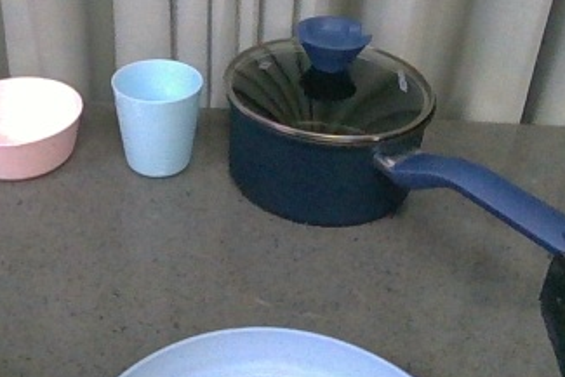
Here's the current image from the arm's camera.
> What is the current distance between the fingertips and the long handle near 527,212? Roughly is fine. Tell me briefly.
About 364 mm from the long handle near 527,212.
